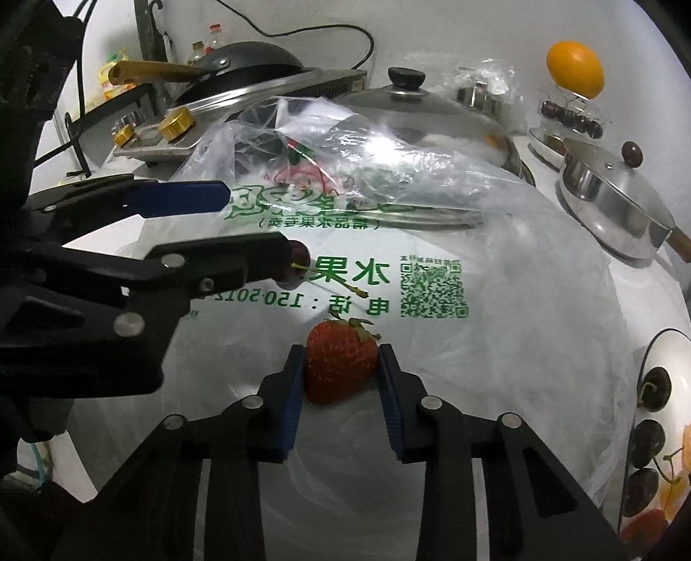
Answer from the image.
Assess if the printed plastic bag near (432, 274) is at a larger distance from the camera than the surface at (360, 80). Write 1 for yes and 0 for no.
0

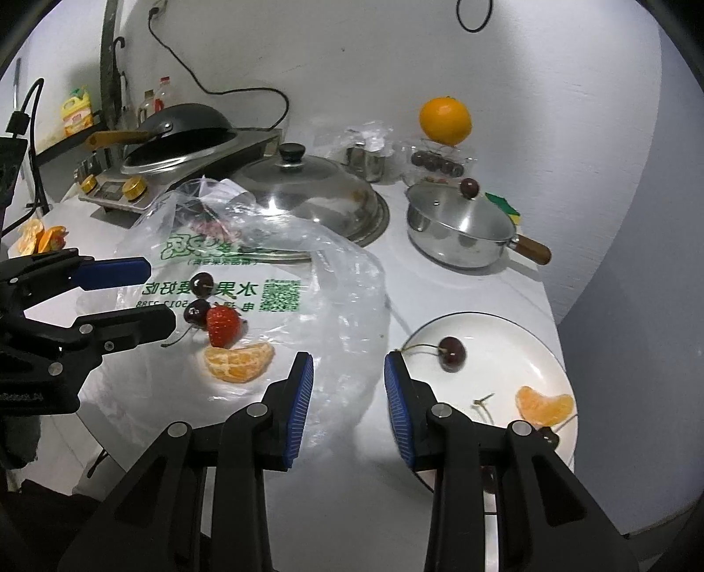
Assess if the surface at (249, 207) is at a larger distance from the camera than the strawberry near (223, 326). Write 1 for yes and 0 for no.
1

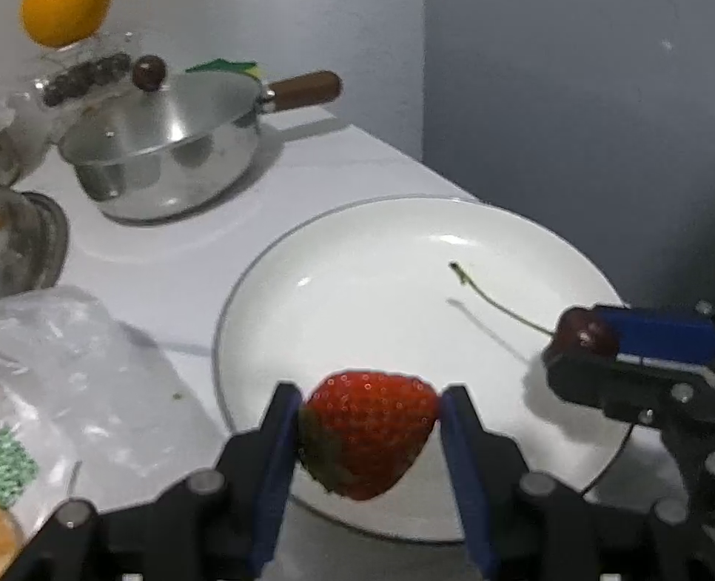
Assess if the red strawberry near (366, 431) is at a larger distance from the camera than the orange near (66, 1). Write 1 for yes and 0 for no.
0

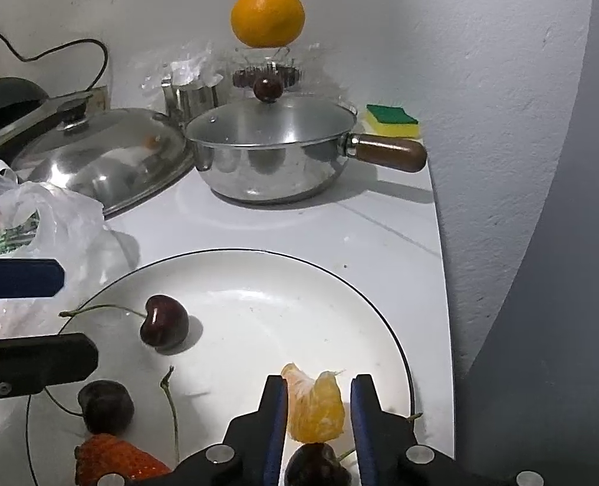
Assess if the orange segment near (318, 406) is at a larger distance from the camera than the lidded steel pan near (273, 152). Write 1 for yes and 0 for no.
0

